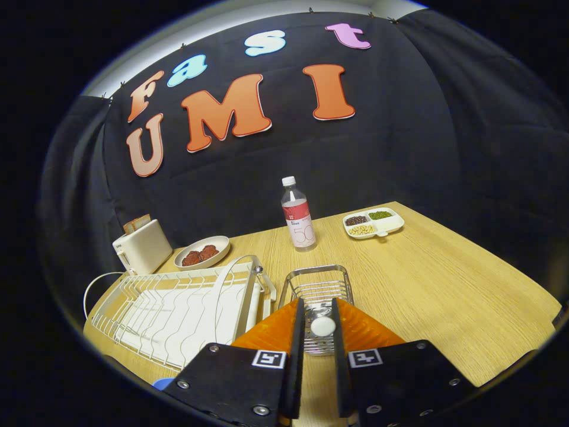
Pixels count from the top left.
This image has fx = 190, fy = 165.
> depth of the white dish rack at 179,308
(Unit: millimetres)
296mm
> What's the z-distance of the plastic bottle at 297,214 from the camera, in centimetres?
41.0cm
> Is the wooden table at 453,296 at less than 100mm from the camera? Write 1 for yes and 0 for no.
0
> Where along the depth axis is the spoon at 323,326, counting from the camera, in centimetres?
10.1cm
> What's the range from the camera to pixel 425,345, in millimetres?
52mm
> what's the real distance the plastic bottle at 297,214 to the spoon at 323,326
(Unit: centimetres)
31.9cm
